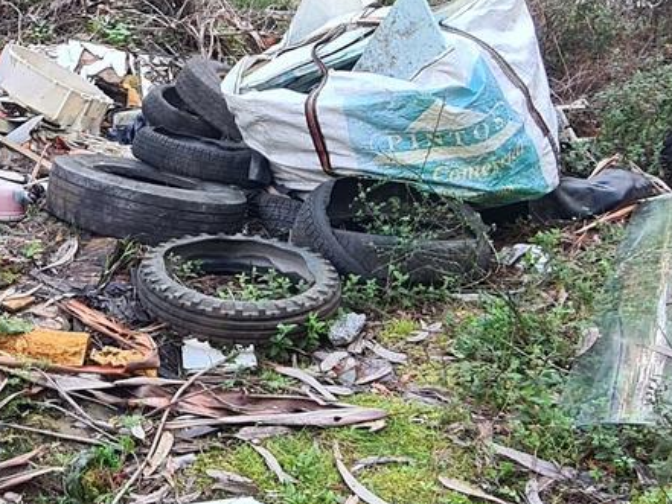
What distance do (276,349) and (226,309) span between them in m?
0.25

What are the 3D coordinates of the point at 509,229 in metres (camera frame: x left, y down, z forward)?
(-0.81, -0.11, 4.82)

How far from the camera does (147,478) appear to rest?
111 inches

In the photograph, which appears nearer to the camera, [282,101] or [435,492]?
[435,492]

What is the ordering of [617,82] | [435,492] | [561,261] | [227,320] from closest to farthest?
[435,492], [227,320], [561,261], [617,82]

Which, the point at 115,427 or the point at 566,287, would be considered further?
the point at 566,287

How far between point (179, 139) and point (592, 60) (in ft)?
11.1

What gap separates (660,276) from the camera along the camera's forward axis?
3887 mm

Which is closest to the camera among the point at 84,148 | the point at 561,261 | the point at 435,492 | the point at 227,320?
the point at 435,492

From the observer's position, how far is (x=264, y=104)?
170 inches

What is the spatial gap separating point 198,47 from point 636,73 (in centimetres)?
301

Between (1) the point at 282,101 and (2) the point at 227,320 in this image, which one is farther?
(1) the point at 282,101

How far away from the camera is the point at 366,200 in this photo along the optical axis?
438cm

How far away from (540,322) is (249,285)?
115 centimetres

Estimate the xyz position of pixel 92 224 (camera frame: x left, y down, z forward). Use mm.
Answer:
(1177, -132, 4299)

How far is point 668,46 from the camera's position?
6618mm

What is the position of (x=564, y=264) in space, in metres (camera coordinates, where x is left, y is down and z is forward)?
(-0.92, 0.05, 4.19)

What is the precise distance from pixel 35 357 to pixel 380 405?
4.08 ft

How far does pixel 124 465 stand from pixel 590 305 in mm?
1921

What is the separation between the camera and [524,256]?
4483 millimetres

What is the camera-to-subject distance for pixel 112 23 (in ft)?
23.0

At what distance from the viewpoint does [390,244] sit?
13.4ft

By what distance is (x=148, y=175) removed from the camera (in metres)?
4.69
